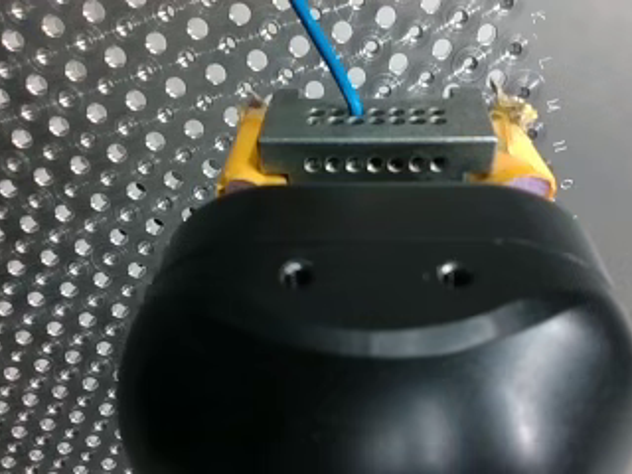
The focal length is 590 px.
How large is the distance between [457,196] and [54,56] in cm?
23.4

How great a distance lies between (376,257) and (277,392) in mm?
26

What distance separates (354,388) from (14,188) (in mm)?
279

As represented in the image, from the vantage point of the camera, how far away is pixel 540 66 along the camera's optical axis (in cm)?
26.2

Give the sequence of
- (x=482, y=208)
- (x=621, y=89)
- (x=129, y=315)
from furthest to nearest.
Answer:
(x=129, y=315)
(x=621, y=89)
(x=482, y=208)

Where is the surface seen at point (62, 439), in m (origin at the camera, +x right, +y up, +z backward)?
(-0.156, -0.125, -0.377)

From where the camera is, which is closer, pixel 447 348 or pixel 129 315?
pixel 447 348

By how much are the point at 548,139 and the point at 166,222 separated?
19.3 cm

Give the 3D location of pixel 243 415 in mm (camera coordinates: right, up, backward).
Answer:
(-10, -25, -83)

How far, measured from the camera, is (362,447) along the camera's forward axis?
0.078m

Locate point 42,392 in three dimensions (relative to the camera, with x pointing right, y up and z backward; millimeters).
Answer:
(-161, -92, -361)

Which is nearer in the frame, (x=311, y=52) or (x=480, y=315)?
(x=480, y=315)

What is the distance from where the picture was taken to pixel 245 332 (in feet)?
0.279

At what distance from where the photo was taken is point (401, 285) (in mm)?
89

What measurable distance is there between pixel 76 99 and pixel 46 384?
0.569 ft

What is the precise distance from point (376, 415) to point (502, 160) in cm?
9.3

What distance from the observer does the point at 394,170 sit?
0.491 feet

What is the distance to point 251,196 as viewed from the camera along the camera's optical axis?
0.110 metres

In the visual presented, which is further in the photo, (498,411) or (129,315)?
(129,315)

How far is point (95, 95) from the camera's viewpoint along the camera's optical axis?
0.926 ft

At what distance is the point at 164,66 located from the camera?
27.4cm

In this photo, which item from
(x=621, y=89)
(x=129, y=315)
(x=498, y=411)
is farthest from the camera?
(x=129, y=315)

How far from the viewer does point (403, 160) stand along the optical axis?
5.83 inches
